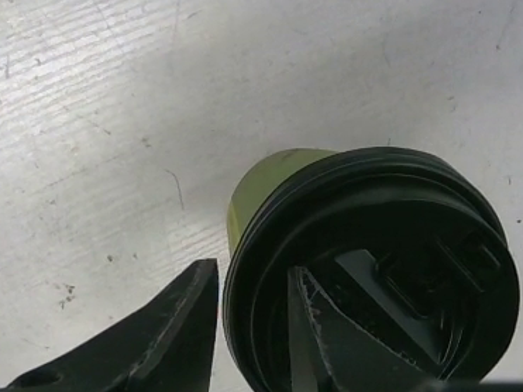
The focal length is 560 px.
> Which side, right or left, should the arm veer to avoid clipping the black lid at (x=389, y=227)?
left
> Looking at a transparency of this image from its reverse side, is the black lid to the left or right?
left
